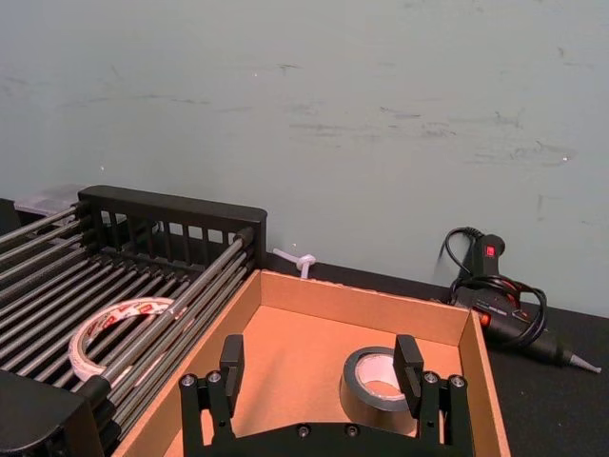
which is deeper the spot at pixel (209,40) or the spot at pixel (196,195)
=> The spot at pixel (196,195).
Find the distance between the spot at pixel (515,384) and the spot at pixel (73,213). (in cm)
=> ~44.8 cm.
closer one? the spot at pixel (515,384) / the spot at pixel (73,213)
=> The spot at pixel (515,384).
So how far away from us is the spot at pixel (200,124) in this picture in cm?
=> ~44.9 cm.
Tell me if the spot at pixel (166,90) is nearer to the camera than 30 cm.
=> No.
What distance is the spot at pixel (199,81) from the camera at in cm?
=> ~42.7 cm.
Report the point-to-point distance between the spot at pixel (199,81) and the spot at pixel (196,195). (in cm)
=> ~14.2 cm.
